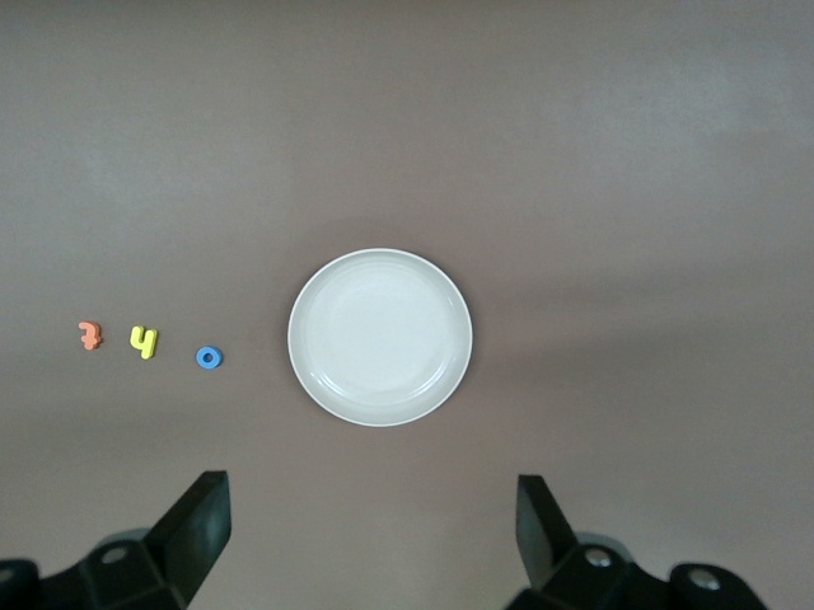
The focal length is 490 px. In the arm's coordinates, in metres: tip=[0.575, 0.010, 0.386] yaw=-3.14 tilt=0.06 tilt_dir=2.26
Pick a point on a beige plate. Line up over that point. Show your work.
Beige plate: at (379, 337)
Where the gripper would land: (383, 304)
Offset right in the image: about -0.005 m
Offset up in the image: about -0.038 m
Image right, in the arm's axes = (cos(yaw), sin(yaw)) = (cos(-3.14), sin(-3.14)) = (-1.000, -0.002)
Image up, in the arm's axes = (-sin(yaw), cos(yaw)) = (0.002, -1.000)
Move = offset right * image right + offset up * image up = -0.005 * (-1.000, -0.002) + (-0.038) * (0.002, -1.000) = (0.005, 0.038) m
Goal = tip + move = (0.575, 0.010) + (0.005, 0.038) = (0.580, 0.048) m
Distance to move = sqrt(0.005^2 + 0.038^2) = 0.038 m
Lined up already (within 0.02 m)? 0.038 >= 0.02, so no
